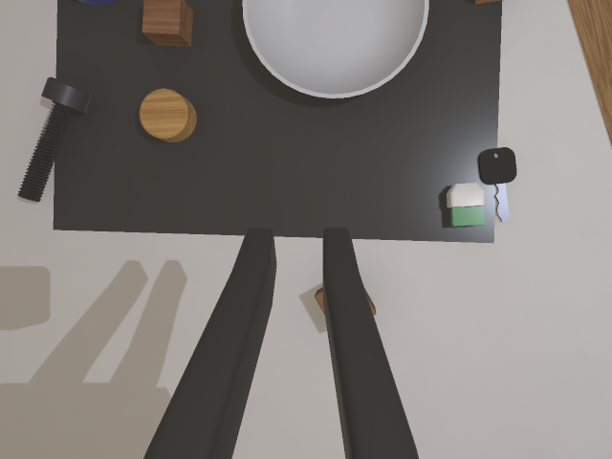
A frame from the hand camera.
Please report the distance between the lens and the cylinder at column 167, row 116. 37.1 centimetres
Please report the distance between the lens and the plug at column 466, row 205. 35.2 centimetres
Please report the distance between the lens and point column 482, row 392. 37.2 centimetres
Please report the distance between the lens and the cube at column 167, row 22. 36.5 centimetres
